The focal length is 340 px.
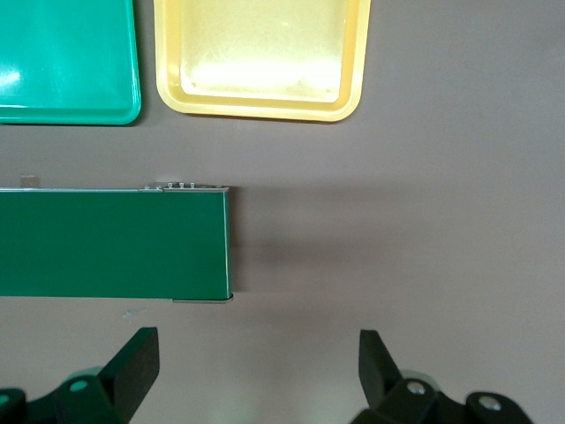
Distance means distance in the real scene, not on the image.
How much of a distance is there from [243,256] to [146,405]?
0.339 meters

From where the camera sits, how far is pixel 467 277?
52.5 cm

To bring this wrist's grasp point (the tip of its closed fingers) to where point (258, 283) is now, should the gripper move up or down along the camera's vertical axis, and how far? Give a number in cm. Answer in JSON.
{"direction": "down", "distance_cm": 5.1}

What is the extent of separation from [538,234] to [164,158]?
0.564m

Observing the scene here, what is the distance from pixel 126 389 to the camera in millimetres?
120

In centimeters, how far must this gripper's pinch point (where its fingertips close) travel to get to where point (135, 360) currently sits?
5.8

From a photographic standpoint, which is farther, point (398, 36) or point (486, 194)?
point (486, 194)

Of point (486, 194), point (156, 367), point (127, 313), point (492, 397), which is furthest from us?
point (127, 313)

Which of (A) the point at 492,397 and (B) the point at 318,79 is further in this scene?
(B) the point at 318,79

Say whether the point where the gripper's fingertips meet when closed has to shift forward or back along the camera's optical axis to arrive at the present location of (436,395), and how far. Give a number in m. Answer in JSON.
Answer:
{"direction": "back", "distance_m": 0.062}

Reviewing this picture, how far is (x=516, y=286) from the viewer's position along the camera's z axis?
527 mm

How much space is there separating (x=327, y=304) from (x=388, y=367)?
17.21 inches

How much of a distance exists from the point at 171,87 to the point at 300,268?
31.7 centimetres

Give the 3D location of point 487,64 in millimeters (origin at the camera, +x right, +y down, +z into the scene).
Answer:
(270, -198, 451)

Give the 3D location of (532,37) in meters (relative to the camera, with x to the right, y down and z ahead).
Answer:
(0.323, -0.229, 0.442)

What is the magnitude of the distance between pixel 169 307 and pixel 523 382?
0.602 meters

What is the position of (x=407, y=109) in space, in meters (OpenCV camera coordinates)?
(0.168, -0.143, 0.467)

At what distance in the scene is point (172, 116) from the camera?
0.478m

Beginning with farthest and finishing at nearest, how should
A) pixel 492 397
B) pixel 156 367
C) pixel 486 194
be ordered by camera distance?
pixel 486 194, pixel 156 367, pixel 492 397

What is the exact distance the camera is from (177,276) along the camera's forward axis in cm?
46.2

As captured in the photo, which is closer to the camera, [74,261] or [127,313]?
[74,261]

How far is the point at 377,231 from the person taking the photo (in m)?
0.511

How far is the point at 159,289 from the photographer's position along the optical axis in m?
0.467

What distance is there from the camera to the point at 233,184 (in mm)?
499

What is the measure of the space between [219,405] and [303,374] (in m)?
0.161

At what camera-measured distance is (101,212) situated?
442 millimetres

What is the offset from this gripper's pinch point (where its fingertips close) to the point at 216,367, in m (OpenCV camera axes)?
(-0.105, 0.201, 0.413)
